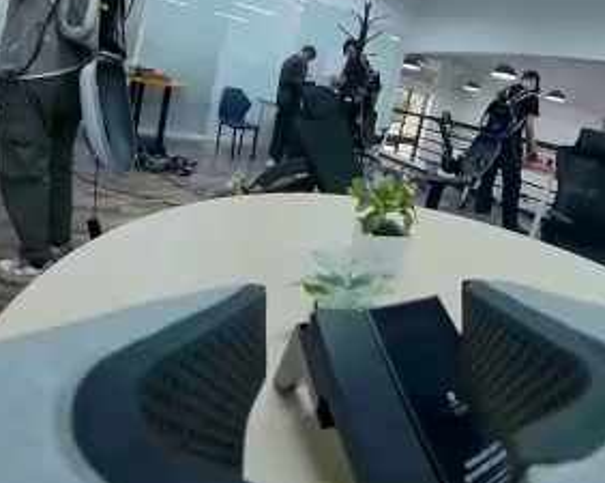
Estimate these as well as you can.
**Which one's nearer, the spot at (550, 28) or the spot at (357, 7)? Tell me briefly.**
Looks like the spot at (550, 28).

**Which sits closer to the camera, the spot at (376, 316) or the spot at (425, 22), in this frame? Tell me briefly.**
The spot at (376, 316), I think.

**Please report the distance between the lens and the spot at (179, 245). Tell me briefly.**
Approximately 0.46 metres.

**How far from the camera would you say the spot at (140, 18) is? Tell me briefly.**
3.23 metres or so.

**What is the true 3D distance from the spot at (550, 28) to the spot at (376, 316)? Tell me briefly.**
That's roughly 4.86 metres.

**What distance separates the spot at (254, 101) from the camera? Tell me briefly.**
Looks like 4.27 metres.

